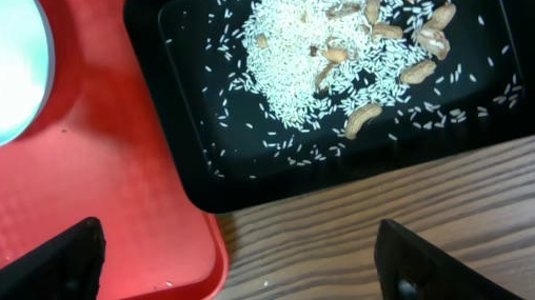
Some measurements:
How far is the black tray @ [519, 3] from the end of the gripper fingers? Tell me briefly.
roughly 252 millimeters
